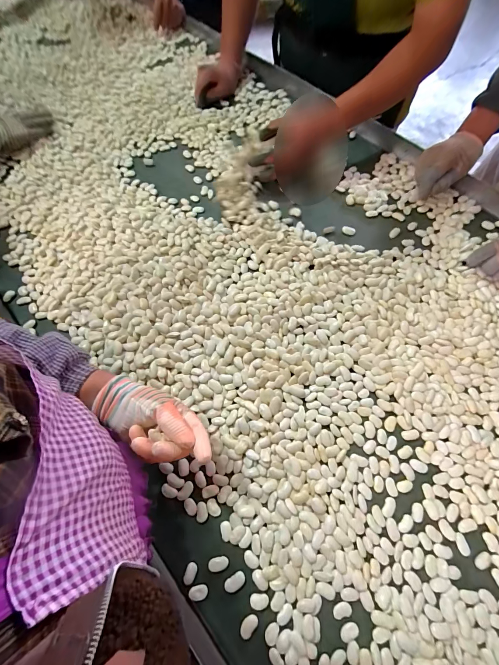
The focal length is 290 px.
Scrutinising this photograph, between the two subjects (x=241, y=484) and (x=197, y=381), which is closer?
(x=241, y=484)

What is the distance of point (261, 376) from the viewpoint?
438mm

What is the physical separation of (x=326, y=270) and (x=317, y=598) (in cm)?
47.0

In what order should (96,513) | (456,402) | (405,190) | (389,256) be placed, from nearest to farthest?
(96,513)
(456,402)
(389,256)
(405,190)

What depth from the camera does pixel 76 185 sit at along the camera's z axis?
651 millimetres

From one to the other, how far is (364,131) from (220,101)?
1.229 ft

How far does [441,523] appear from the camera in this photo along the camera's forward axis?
359mm

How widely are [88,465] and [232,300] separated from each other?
332 millimetres

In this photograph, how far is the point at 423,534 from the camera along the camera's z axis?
1.160ft

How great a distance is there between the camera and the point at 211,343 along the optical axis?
470 millimetres

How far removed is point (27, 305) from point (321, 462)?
21.81 inches

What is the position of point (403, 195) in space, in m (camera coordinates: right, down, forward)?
(0.316, -0.277, 0.589)

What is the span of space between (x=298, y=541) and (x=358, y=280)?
1.343 ft

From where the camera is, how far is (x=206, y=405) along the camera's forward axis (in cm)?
42.7

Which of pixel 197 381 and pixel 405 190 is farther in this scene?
pixel 405 190

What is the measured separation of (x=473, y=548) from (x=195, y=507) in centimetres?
36.0

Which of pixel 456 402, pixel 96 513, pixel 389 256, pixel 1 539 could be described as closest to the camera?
pixel 1 539

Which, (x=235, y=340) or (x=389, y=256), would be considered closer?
(x=235, y=340)

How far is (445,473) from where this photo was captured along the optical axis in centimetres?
38.3

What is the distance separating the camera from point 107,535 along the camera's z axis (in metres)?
0.219

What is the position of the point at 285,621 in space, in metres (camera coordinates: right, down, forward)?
(0.043, 0.336, 0.319)

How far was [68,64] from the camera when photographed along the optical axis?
0.890 metres

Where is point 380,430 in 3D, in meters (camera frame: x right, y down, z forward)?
(0.193, 0.145, 0.411)
